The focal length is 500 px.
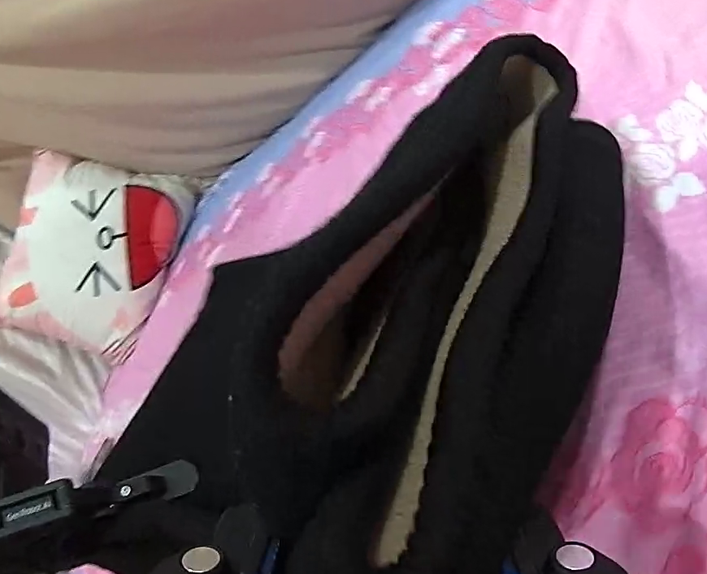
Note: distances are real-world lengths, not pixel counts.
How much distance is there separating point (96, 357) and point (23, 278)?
251mm

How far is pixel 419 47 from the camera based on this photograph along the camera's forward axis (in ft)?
1.534

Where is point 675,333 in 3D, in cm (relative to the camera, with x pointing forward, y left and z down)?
(14.0, -10.5, 1.3)

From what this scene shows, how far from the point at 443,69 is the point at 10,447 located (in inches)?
16.68

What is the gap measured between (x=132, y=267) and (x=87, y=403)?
1.065 feet

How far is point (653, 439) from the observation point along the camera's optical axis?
0.425ft

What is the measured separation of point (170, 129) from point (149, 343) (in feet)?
1.098

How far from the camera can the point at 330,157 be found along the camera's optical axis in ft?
1.632

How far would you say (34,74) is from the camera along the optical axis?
585mm

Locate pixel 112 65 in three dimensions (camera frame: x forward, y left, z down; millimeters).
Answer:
(583, 329, -308)

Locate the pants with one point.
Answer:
(448, 313)

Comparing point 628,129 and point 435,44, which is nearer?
point 628,129

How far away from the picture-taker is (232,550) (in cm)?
8.3

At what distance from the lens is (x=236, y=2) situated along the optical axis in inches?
18.56

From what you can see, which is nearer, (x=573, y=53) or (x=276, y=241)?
(x=573, y=53)

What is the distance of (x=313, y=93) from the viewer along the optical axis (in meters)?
0.659

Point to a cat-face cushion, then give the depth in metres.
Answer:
(91, 248), 0.801 metres

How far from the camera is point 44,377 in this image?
0.865m
